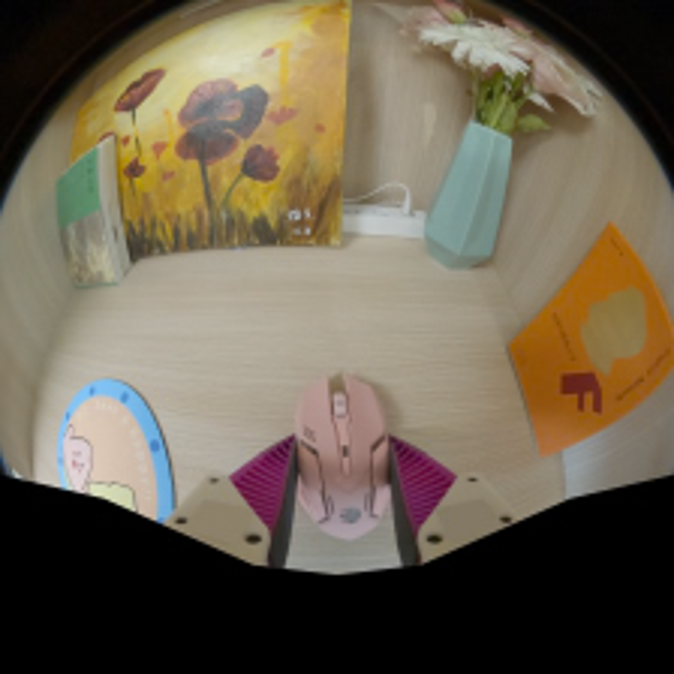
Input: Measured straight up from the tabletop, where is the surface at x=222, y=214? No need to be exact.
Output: approx. 56 millimeters
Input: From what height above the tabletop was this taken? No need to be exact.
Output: approx. 206 millimeters
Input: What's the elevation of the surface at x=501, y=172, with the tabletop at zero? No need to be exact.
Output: approx. 155 millimeters
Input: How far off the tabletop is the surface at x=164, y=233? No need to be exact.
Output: approx. 41 millimeters
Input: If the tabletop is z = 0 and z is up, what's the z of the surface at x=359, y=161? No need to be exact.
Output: approx. 93 millimeters
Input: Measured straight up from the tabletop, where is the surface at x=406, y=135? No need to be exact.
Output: approx. 144 millimeters
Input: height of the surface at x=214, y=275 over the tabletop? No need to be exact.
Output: approx. 0 millimeters
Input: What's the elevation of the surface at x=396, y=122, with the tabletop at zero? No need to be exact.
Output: approx. 164 millimeters
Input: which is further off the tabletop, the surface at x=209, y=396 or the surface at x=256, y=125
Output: the surface at x=256, y=125
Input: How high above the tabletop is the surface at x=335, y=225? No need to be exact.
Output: approx. 39 millimeters
